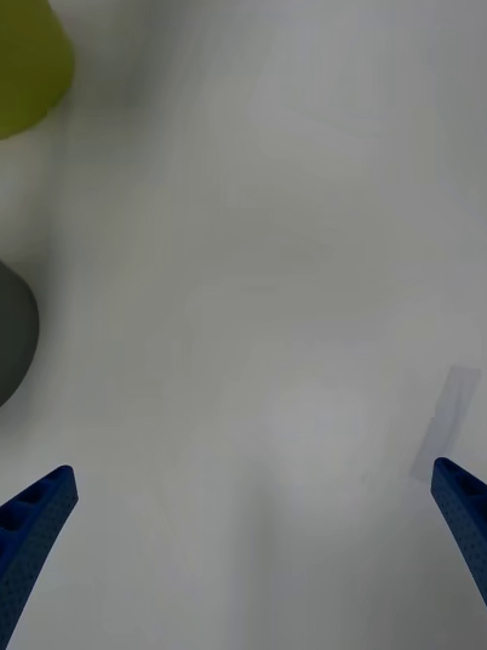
Looking at this photo, what's the depth of the surface at (328,233)? Answer in a sentence.
The image puts the surface at (328,233) at a depth of 38.0 centimeters.
What's the camera depth reading for the surface at (61,207)? Answer in a sentence.
From where the picture was taken, the surface at (61,207) is about 45.2 centimeters away.
what's the real distance the surface at (168,378) to the surface at (286,617)
Answer in a sentence.
A string stretched from the surface at (168,378) to the surface at (286,617) would measure 18.4 centimeters.
Relative to the camera, is the surface at (250,622) nearer than the surface at (168,378)? Reply YES or NO.
YES.
Does the gap between the lens and the surface at (397,388) exceed 66 centimeters? Reply YES or NO.
NO.
What depth would a depth sensor at the camera report for the surface at (50,506)? Answer in a sentence.
The distance from the camera to the surface at (50,506) comes out to 14.1 centimeters.
Let me know the depth of the surface at (286,617). Answer in a sentence.
The camera is separated from the surface at (286,617) by 29.1 centimeters.
